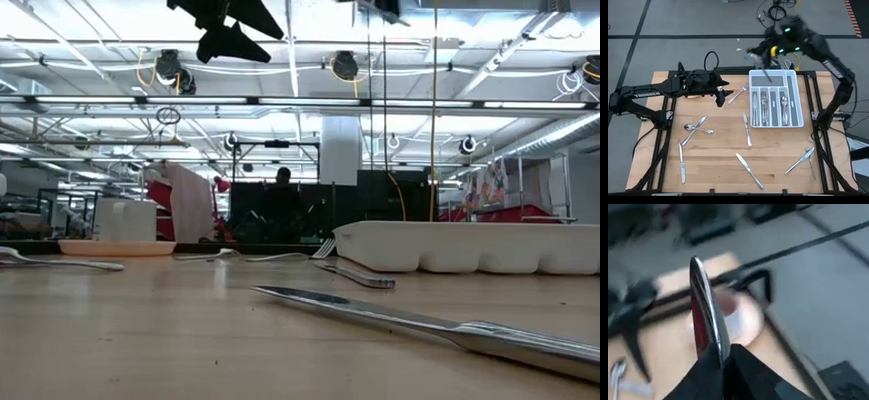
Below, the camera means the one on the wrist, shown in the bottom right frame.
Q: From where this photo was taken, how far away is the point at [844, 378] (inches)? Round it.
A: 33 inches
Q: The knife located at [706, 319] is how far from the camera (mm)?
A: 102 millimetres
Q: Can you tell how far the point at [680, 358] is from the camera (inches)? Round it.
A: 25 inches
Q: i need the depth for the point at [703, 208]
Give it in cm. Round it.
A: 236 centimetres
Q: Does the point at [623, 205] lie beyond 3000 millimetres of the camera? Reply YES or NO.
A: NO
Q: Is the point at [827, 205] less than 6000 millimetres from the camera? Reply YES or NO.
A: YES
